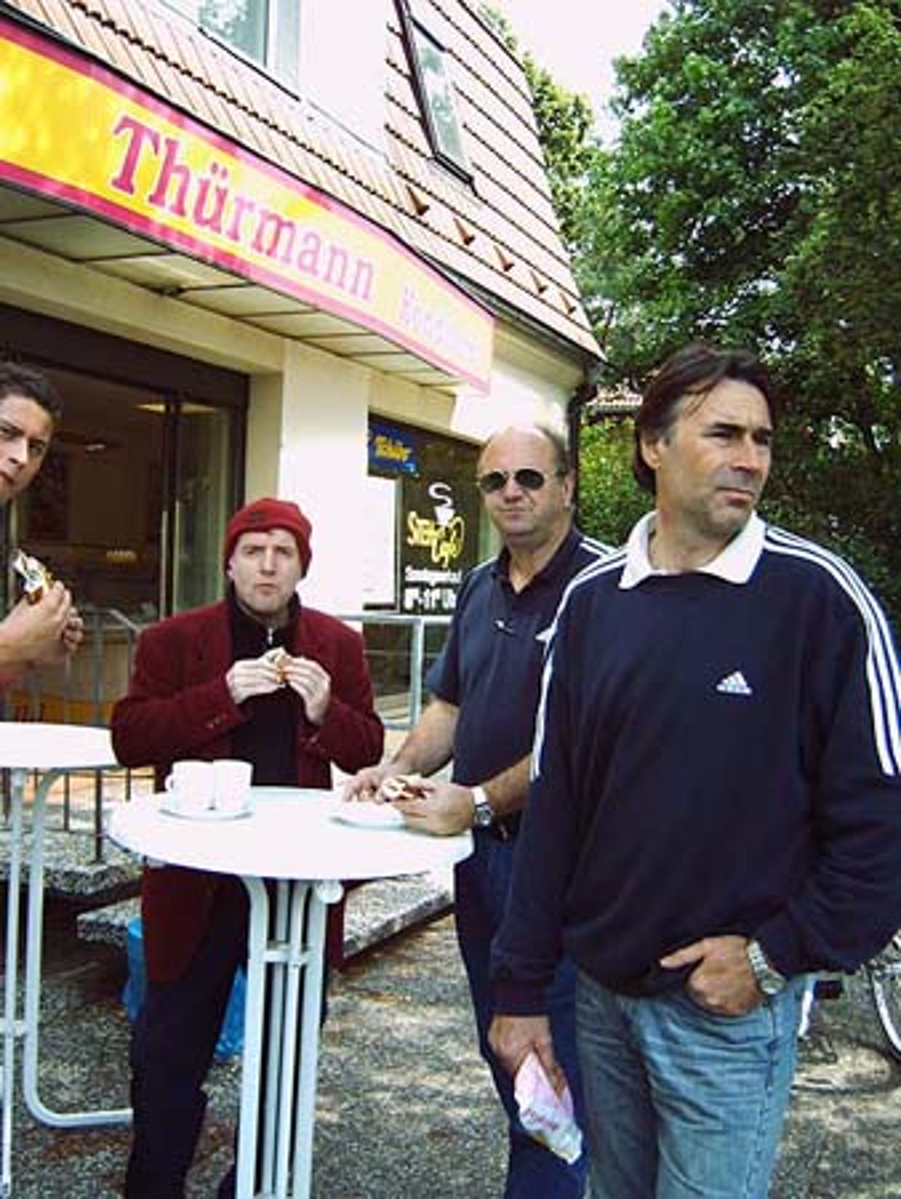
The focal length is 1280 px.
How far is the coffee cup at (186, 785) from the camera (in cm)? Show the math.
Edges: (188, 760), (188, 817)
Real span ≈ 11.2 cm
Apparent span = 817 − 760 = 57 px
Depth = focal length × real span ÷ apparent span = 1280 × 11.2 ÷ 57 = 251.5 cm
